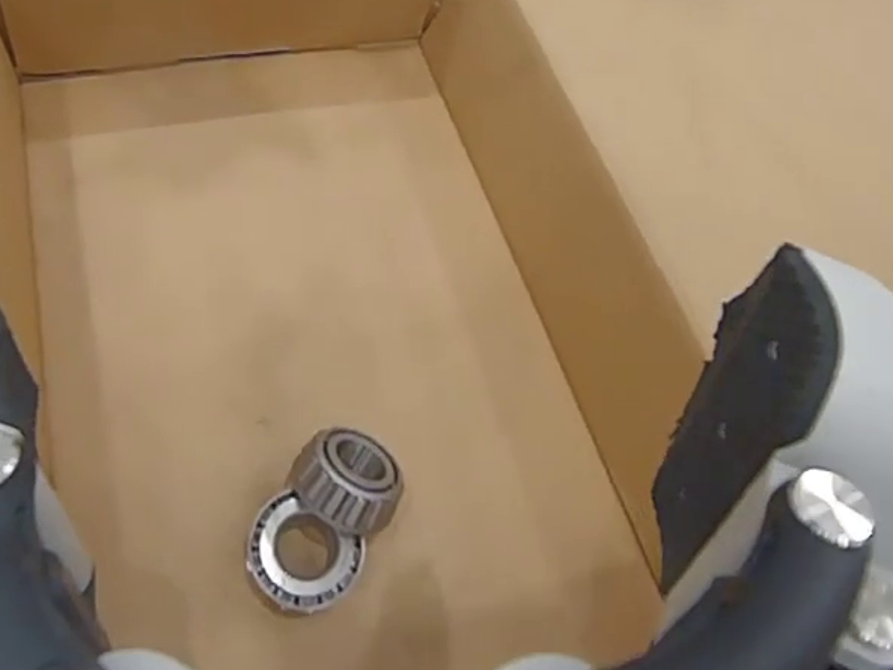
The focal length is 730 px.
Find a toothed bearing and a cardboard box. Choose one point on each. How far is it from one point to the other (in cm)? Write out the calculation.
Toothed bearing: pixel (347, 479), depth ≈ 23.4 cm
Cardboard box: pixel (286, 185), depth ≈ 32.2 cm
Offset in the image plane ≈ 10.6 cm
Depth offset = 32.2 - 23.4 = 8.8 cm
Total distance = √(offset in the image plane² + depth offset²) = √(10.6² + 8.8²) = 13.8 cm
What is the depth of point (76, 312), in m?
0.276
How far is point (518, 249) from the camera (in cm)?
31.7
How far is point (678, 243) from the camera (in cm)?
25.7
